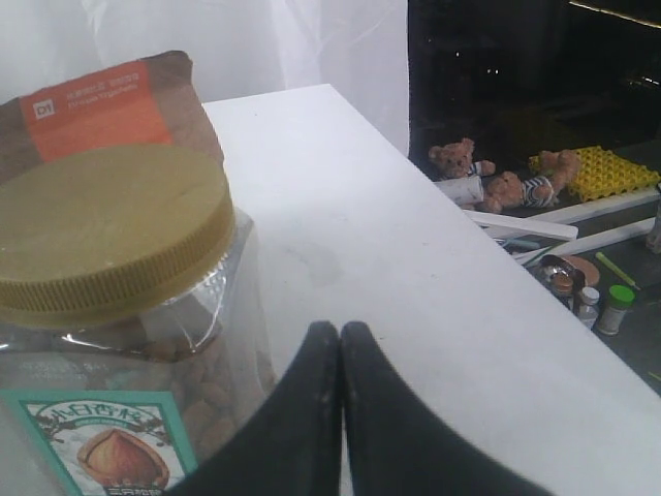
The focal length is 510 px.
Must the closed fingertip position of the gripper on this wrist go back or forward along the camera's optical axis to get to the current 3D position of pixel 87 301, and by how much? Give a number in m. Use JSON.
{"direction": "forward", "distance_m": 0.038}

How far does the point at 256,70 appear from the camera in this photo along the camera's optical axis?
0.783m

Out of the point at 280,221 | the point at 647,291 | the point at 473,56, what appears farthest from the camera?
the point at 473,56

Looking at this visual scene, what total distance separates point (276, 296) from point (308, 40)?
527 millimetres

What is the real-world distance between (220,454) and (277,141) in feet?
1.791

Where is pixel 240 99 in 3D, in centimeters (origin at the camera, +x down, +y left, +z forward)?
(-17.7, 12.5, 71.4)

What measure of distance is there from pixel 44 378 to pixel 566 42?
2.642m

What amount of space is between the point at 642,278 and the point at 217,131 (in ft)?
3.414

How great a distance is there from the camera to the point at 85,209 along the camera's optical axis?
183 millimetres

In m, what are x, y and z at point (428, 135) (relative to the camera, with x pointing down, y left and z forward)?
(-0.385, -0.420, 2.174)

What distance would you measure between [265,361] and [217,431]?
0.361 ft

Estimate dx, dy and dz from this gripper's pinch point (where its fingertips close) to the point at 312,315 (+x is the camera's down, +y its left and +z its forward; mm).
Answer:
(30, 14, 239)

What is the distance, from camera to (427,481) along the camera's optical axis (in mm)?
60

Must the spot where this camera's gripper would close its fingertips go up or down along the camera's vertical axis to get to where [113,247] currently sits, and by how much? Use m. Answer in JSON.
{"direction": "up", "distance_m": 0.027}

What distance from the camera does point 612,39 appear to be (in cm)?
223.3

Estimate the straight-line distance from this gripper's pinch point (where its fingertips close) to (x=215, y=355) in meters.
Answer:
0.081

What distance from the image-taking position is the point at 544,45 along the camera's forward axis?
2.428 metres

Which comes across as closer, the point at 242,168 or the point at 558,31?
the point at 242,168

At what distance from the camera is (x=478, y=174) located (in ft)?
5.769

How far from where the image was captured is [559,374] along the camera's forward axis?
1.014 ft

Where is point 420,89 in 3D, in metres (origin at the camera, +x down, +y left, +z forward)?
(-0.703, -0.470, 2.627)

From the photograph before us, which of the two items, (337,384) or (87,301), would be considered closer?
(337,384)

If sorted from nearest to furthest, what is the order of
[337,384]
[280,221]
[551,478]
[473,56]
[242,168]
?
[337,384] < [551,478] < [280,221] < [242,168] < [473,56]

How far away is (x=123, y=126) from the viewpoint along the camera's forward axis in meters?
0.280

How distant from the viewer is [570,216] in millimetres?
1415

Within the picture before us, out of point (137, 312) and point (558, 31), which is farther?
point (558, 31)

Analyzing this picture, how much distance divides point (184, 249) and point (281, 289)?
0.219 meters
